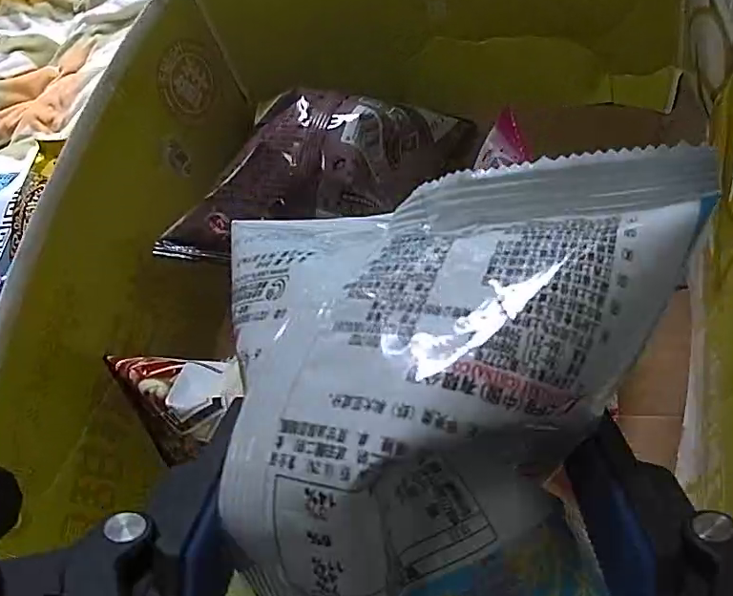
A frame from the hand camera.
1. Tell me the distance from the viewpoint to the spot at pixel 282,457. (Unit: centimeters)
8 cm
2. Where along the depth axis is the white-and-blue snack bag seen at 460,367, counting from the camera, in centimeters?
8 cm
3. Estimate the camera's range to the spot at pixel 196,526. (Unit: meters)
0.08 m
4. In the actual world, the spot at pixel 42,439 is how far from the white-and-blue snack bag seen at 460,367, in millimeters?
183 mm
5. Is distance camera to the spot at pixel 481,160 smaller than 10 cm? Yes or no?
no
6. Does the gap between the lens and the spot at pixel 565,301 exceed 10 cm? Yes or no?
no
